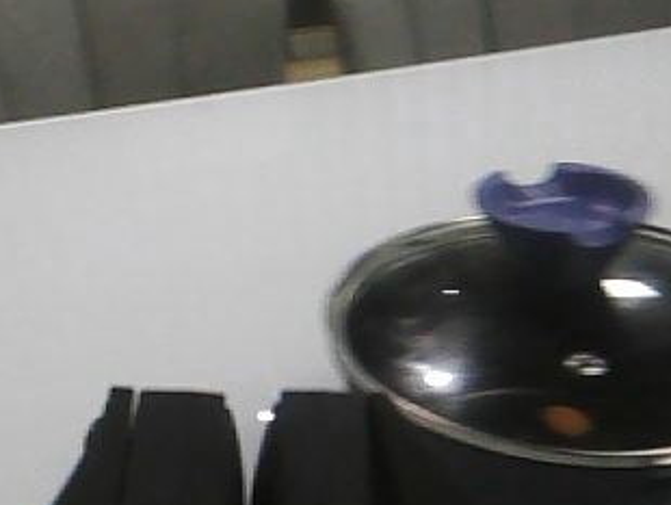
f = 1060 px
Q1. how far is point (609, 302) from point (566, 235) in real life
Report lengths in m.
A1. ~0.044 metres.

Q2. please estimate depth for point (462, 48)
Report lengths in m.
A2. ~1.429 metres.

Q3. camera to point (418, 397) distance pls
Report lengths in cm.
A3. ~35.4 centimetres.

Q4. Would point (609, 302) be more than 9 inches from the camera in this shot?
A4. Yep.

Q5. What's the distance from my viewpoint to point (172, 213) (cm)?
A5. ~70.5 centimetres.

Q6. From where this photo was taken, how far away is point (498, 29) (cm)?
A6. ~143.7 centimetres.

